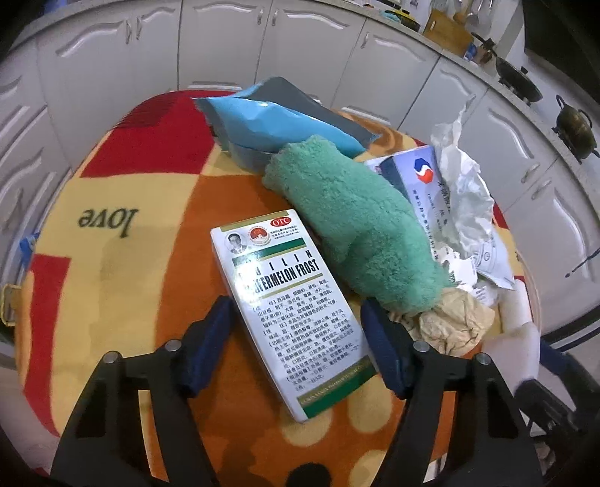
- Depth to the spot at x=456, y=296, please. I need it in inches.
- Looks like 4.0 in.
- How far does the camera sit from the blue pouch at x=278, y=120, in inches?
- The blue pouch at x=278, y=120 sits about 4.5 in away.
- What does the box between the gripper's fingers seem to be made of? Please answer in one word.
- Cardboard
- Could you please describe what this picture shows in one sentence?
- A robot gripper reaches toward a white and green Watermelon Frost box lying on a colourful patterned surface, beside a fluffy green cloth, a blue packet and some crumpled wrappers, in a kitchen with white cabinets.
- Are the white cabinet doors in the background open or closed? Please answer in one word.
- Closed
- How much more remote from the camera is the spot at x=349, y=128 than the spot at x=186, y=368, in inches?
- My estimate is 2.4 in.
